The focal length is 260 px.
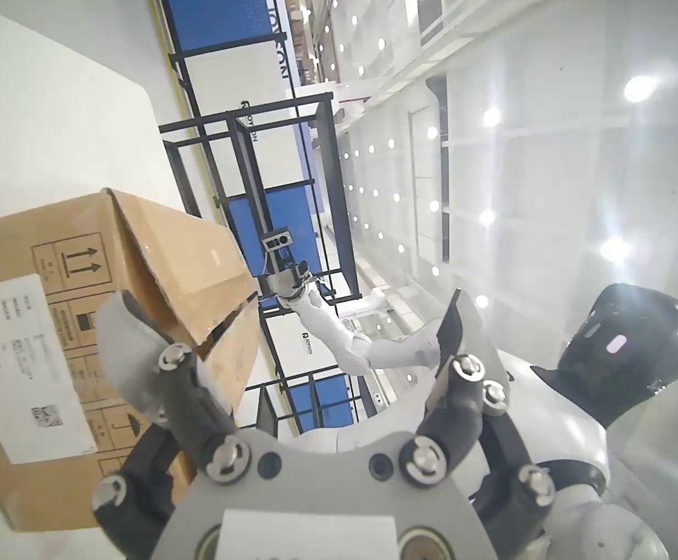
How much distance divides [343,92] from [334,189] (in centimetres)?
478.1

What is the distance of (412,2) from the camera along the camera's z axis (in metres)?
3.814

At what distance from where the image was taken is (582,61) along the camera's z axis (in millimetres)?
2949

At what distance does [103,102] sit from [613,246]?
16.308 ft

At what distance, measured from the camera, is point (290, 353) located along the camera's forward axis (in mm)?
3773

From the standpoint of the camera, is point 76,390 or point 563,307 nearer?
point 76,390

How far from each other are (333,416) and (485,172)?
4.455m

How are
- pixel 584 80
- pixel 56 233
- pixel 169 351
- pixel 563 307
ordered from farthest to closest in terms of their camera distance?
pixel 563 307 → pixel 584 80 → pixel 56 233 → pixel 169 351

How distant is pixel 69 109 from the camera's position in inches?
11.87

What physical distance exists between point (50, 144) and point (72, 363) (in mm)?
294

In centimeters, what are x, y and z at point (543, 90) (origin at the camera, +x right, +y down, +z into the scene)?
(277.9, -256.7, 343.0)

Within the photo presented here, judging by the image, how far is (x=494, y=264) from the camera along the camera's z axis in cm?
482.1

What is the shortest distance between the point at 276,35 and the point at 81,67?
9.217 ft

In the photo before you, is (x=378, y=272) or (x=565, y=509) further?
(x=378, y=272)

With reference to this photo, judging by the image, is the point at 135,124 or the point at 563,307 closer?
the point at 135,124

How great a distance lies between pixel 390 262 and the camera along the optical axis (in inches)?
274.00

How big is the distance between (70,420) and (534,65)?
526.1 centimetres

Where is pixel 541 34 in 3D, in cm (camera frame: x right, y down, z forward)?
(266.1, -320.2, 318.4)

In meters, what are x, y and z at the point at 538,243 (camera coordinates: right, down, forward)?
(3.095, -0.566, 4.085)

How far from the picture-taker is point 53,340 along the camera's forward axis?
0.494 feet

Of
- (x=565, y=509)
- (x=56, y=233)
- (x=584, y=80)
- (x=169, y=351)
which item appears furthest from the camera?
(x=584, y=80)

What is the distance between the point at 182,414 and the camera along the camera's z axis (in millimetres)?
68

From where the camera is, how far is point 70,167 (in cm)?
29.7
